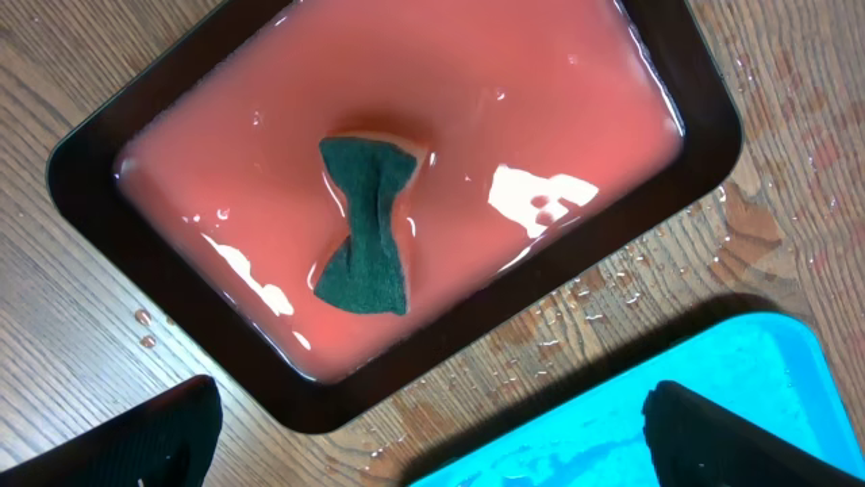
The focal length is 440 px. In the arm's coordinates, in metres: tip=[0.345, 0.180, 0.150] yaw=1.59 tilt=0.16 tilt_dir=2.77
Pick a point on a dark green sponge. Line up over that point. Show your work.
Dark green sponge: at (371, 167)
Going straight down, the gripper lands at: (415, 223)
Error right in the picture ≈ -0.020 m
Error up in the picture ≈ 0.033 m
Picture right, in the arm's axes = (cos(yaw), sin(yaw)) = (cos(1.59), sin(1.59)) = (-0.019, 1.000)
Picture up, in the arm's axes = (-sin(yaw), cos(yaw)) = (-1.000, -0.019)
Move = error right * picture right + error up * picture up = -0.020 * (-0.019, 1.000) + 0.033 * (-1.000, -0.019) = (-0.033, -0.021) m
New position = tip + move = (0.345, 0.180) + (-0.033, -0.021) = (0.312, 0.159) m
Distance to move = sqrt((-0.033)^2 + (-0.021)^2) = 0.039 m
Already lined up (within 0.02 m)? 0.039 >= 0.02, so no
